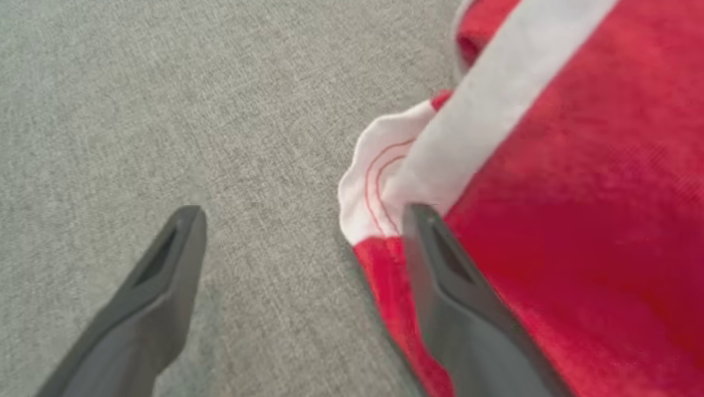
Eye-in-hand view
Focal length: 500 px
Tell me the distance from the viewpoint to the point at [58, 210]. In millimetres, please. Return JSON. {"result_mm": 134}
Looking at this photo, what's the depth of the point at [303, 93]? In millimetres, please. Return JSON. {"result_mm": 156}
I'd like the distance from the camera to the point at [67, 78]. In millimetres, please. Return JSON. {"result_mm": 170}
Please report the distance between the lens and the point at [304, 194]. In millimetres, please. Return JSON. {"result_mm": 130}
